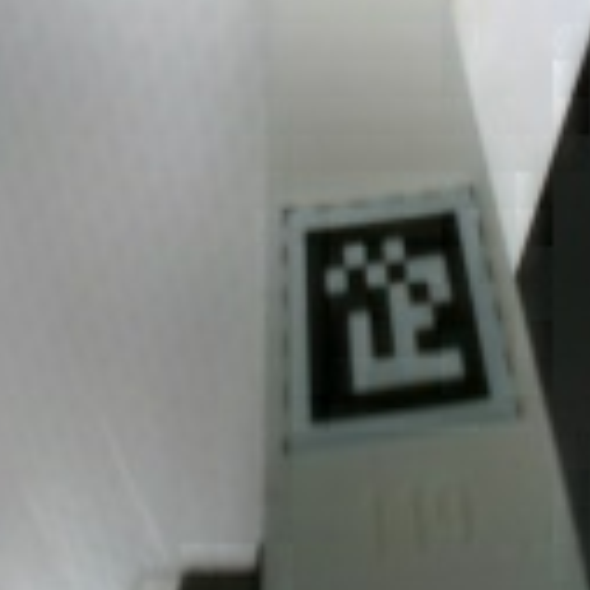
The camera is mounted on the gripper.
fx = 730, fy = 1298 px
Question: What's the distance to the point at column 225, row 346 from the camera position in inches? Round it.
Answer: 8 inches

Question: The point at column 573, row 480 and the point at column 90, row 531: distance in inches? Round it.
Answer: 6 inches

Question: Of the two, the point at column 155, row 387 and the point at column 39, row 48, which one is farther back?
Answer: The point at column 155, row 387

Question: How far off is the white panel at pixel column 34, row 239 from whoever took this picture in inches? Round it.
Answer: 8 inches

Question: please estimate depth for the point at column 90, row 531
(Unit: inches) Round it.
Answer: 9 inches

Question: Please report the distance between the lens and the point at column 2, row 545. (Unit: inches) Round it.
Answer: 9 inches

